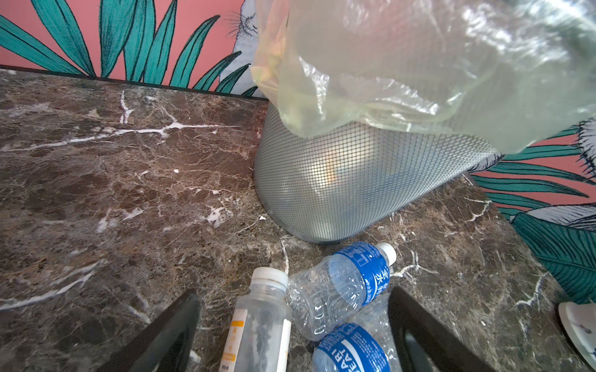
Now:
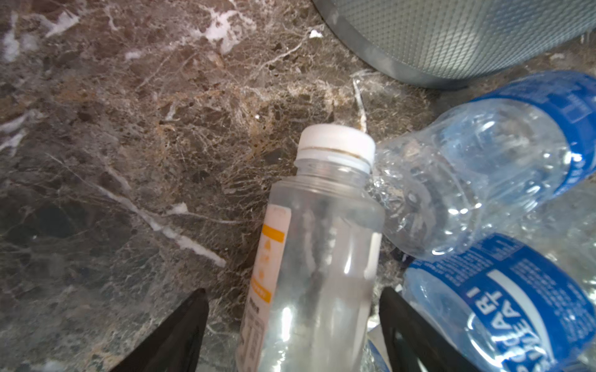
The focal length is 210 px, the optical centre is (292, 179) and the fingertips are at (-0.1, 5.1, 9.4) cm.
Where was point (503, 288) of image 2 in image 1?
[346, 347]
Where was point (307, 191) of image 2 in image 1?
[256, 299]
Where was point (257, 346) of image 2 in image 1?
out of view
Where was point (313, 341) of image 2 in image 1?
out of view
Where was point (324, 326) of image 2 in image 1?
out of view
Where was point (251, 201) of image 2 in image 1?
[222, 313]
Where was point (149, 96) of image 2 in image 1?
[171, 250]
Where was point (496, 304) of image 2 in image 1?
[342, 355]
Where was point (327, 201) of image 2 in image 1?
[265, 305]
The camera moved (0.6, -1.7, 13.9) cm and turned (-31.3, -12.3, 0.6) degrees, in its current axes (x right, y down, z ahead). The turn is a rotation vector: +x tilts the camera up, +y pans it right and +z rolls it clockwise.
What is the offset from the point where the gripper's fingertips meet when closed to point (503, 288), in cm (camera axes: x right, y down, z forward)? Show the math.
Match in image 1: (346, 347)
Lens distortion: small
With the camera's turn undone = (346, 347) rotated by (31.3, 12.3, -0.6) degrees = (381, 211)
Parallax in x = 381 - 503 = -122 px
Pixels from centre = 381 - 292 = 89 px
Depth = (focal length × move right - pixels from centre × move ahead) / parallax = (210 × 0.6 - 89 × 13.9) / (-122) = (126 - 1237.1) / (-122) = -1111.1 / (-122) = 9.1 cm
Right of the camera ≈ 9.2 cm
Down from the camera ≈ 4.5 cm
From the fingertips = (right, down, depth) - fingertips = (9.2, 4.5, 9.1) - (-0.1, 5.1, 9.4) = (9.3, -0.6, -0.3) cm
Is that point where the fingertips would close? no
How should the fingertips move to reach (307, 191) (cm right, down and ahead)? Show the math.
Match in image 1: (256, 299)
Lens distortion: small, but non-square pixels can throw off triangulation
Depth by eye ≈ 8.7 cm
Right of the camera = (x - centre x) × depth / focal length = (307 - 292) × 8.7 / 210 = 0.6 cm
Down from the camera = (y - centre y) × depth / focal length = (191 - 179) × 8.7 / 210 = 0.5 cm
From the fingertips = (right, down, depth) - fingertips = (0.6, 0.5, 8.7) - (-0.1, 5.1, 9.4) = (0.7, -4.6, -0.7) cm
Is that point where the fingertips would close? no
